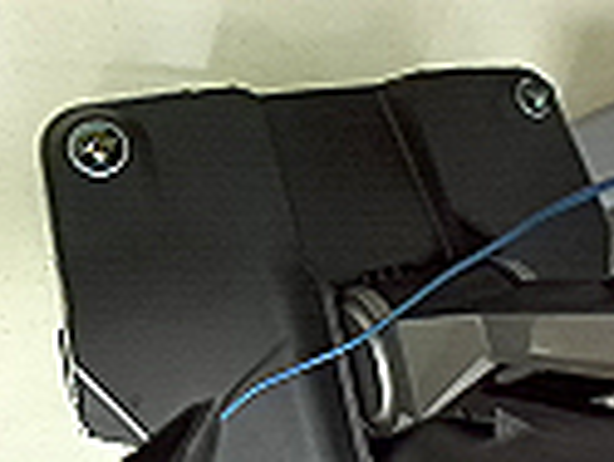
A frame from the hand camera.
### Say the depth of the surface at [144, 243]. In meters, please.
0.410

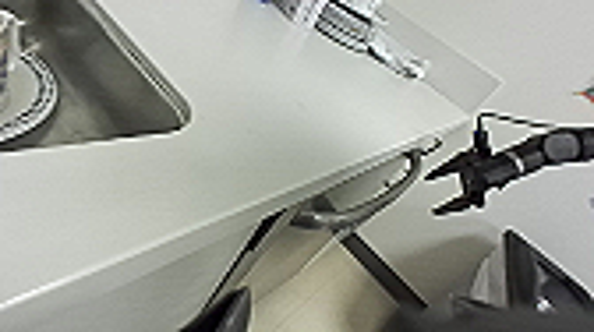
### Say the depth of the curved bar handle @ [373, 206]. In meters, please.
0.553

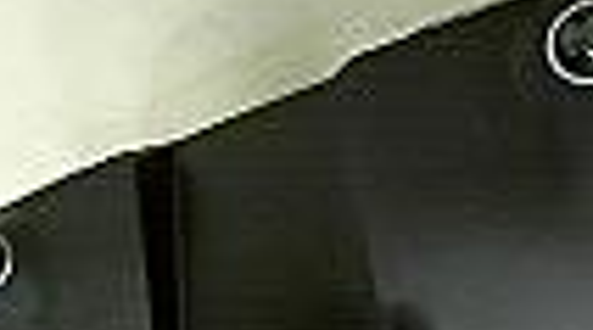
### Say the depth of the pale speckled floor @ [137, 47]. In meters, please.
0.812

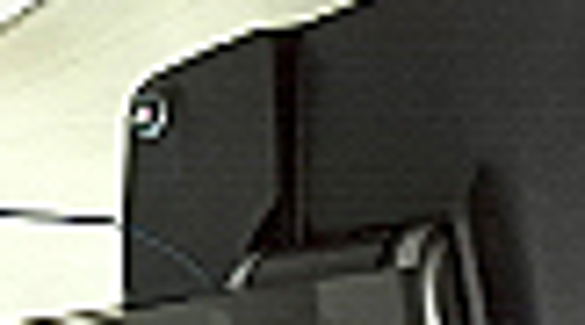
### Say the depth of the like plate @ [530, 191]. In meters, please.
0.460

